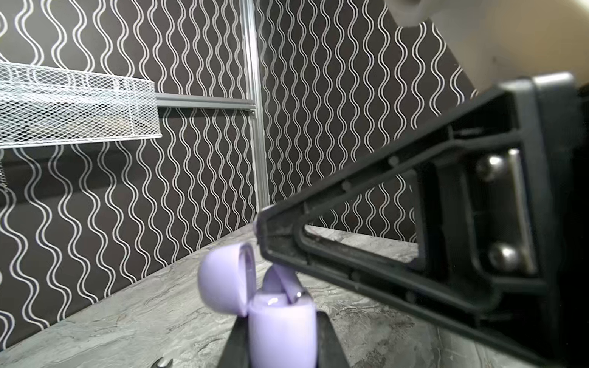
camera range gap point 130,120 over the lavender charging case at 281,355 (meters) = 0.395
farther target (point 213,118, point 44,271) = point 213,118
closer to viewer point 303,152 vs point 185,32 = point 185,32
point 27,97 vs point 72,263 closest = point 27,97
